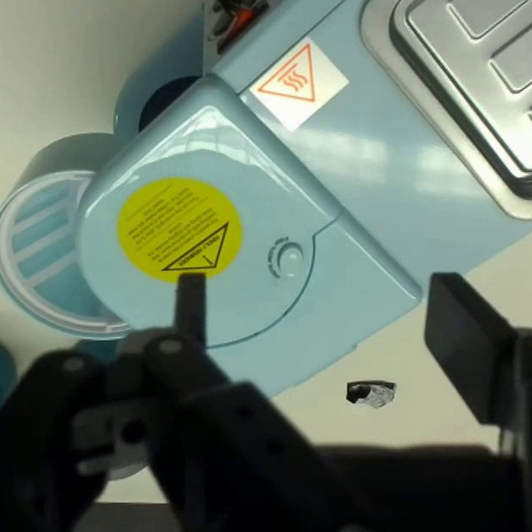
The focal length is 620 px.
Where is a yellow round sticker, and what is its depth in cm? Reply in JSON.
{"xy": [178, 229], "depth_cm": 32.5}
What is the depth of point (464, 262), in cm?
33.8
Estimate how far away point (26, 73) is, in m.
0.494
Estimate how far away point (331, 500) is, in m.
0.076
